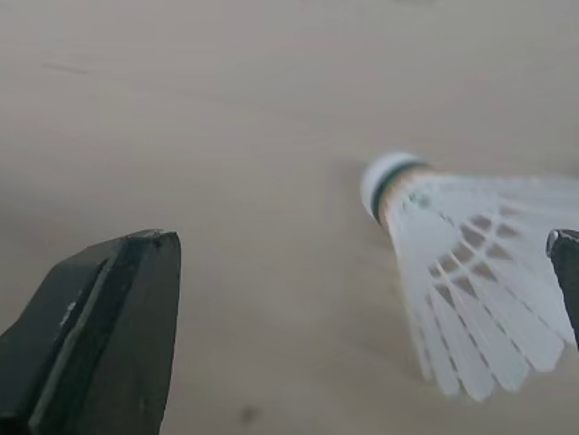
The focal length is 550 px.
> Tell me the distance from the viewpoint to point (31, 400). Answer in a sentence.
Point (31, 400) is at a depth of 0.056m.
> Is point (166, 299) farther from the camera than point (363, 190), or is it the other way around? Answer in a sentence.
Of point (166, 299) and point (363, 190), the more distant from the viewpoint is point (363, 190).
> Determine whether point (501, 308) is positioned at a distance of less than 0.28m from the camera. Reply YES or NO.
YES
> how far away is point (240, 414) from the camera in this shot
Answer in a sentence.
The picture puts point (240, 414) at a depth of 0.113m.
